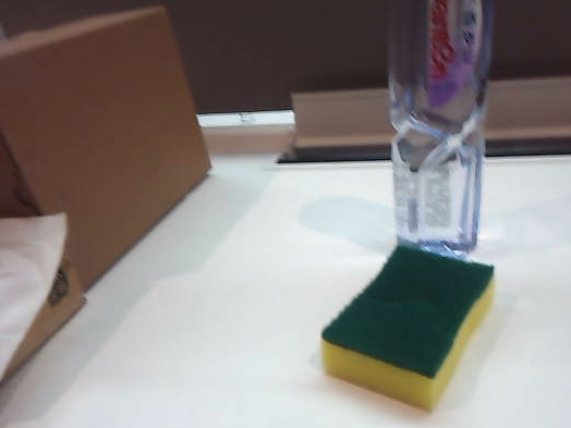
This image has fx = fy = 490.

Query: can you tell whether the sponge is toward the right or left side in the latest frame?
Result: right
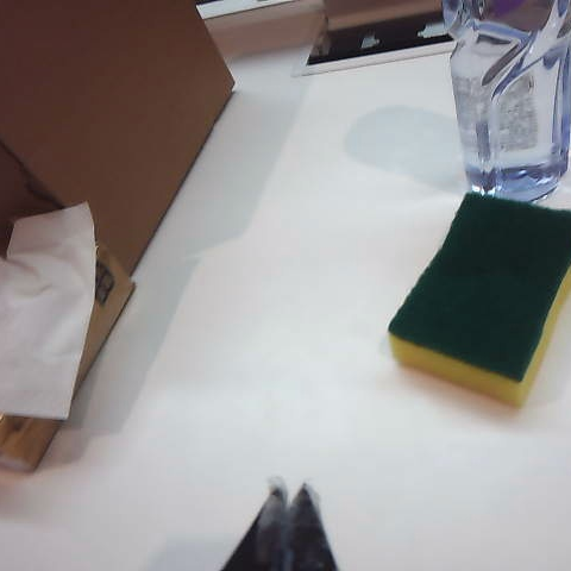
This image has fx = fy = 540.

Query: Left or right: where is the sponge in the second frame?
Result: right
